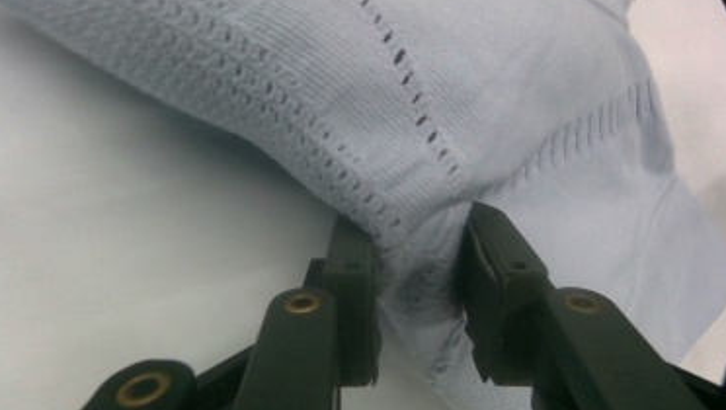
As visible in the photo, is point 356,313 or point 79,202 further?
point 79,202

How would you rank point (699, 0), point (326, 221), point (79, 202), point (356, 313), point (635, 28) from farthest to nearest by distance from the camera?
point (699, 0) > point (635, 28) > point (326, 221) > point (79, 202) > point (356, 313)

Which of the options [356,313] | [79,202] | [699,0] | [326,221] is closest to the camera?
[356,313]

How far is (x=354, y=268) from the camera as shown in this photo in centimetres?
7.6

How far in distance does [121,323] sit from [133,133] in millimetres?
50

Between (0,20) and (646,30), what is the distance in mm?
343

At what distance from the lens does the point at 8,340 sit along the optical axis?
0.305ft

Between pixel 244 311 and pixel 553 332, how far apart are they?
82mm

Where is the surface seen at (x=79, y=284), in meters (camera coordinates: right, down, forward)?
(-0.067, 0.019, 0.101)

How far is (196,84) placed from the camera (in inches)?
3.30

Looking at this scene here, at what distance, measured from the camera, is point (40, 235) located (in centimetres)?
10.1

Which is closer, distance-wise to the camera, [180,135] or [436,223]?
[436,223]

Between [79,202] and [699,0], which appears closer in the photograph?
[79,202]

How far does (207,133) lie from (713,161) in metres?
0.320

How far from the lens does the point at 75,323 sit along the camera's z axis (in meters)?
0.099

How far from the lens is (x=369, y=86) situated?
0.086 m

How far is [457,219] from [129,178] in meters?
0.085

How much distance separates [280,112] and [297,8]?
0.020 metres

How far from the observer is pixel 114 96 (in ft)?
0.384

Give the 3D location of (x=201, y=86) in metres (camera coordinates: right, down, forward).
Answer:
(-0.031, -0.023, 0.084)

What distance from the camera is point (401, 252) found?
0.091 m

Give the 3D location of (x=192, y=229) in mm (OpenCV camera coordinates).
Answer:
(-46, 7, 116)

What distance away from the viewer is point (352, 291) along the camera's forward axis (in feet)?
0.243
